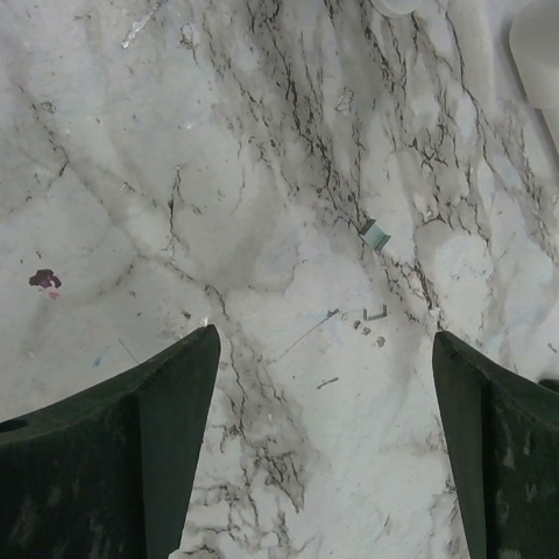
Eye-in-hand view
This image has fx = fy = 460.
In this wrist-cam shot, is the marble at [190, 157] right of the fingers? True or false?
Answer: False.
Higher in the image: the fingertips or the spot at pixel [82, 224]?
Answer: The spot at pixel [82, 224].
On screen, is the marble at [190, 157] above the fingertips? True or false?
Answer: True.
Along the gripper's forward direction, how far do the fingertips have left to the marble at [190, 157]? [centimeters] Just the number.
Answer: 7.3
